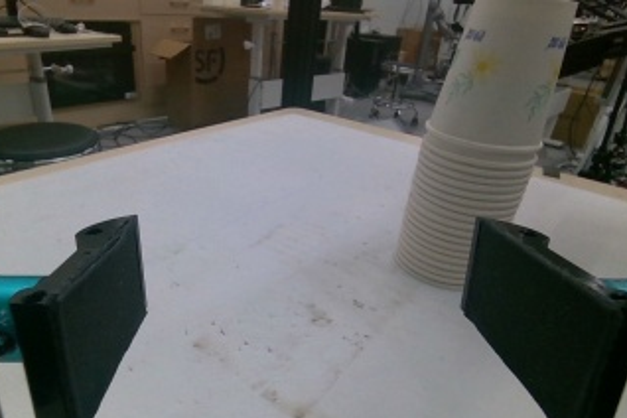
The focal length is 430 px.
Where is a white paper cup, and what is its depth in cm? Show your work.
Pixel: (491, 107)
Endpoints: (457, 53), (554, 80)
Apparent span = √((554 − 457)² + (80 − 53)²) = 101 px
Real span ≈ 5.6 cm
Depth = focal length × real span / apparent span = 430 × 5.6 / 101 = 23.8 cm
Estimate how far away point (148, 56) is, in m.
2.67
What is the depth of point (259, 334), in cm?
25.0
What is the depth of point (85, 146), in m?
1.16
